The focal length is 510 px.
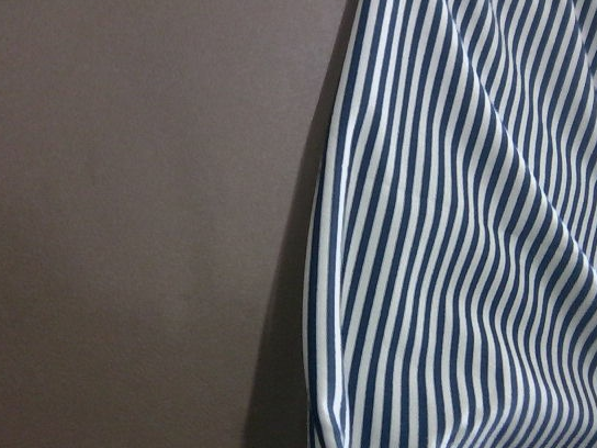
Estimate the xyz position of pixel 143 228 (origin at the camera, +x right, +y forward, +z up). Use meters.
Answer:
(-0.047, 0.156, -0.002)

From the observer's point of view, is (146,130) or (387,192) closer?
(146,130)

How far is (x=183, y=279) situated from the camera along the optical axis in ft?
0.52

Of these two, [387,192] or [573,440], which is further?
[573,440]

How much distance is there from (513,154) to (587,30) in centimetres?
9.0

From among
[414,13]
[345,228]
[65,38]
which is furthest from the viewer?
[414,13]

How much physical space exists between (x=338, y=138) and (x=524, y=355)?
0.387 feet

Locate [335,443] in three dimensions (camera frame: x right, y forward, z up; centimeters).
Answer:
(1.0, 14.4, -6.2)

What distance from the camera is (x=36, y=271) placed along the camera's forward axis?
0.470 ft

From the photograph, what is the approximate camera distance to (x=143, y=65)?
0.16 meters

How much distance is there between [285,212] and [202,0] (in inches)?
3.00

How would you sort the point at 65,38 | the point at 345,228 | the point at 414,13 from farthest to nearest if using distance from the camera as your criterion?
1. the point at 414,13
2. the point at 345,228
3. the point at 65,38

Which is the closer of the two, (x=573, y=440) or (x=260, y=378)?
(x=260, y=378)

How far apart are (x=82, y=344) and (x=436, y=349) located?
120mm

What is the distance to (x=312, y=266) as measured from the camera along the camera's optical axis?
0.17 meters

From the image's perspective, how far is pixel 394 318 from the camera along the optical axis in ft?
0.60

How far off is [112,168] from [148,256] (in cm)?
2.8

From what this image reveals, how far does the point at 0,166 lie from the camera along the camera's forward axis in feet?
0.47

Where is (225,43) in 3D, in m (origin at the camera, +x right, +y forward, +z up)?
(-0.025, 0.174, 0.061)

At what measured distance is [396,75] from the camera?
195mm

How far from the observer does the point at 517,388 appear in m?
0.20

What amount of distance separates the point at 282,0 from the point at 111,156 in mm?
84

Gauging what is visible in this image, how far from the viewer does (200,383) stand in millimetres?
158
